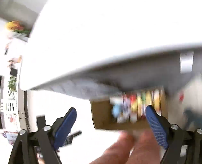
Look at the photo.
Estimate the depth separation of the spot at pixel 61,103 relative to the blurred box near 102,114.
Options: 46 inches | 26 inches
26 inches
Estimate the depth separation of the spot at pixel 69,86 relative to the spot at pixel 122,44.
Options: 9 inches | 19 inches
9 inches
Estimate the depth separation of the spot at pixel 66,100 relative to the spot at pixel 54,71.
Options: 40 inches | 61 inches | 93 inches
40 inches
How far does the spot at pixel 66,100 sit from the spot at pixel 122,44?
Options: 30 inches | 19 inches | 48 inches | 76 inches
48 inches
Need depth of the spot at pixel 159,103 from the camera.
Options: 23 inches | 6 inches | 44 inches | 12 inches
23 inches
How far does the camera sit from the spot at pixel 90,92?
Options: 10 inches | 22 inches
22 inches
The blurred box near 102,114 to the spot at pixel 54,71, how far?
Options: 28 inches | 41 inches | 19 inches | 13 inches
19 inches
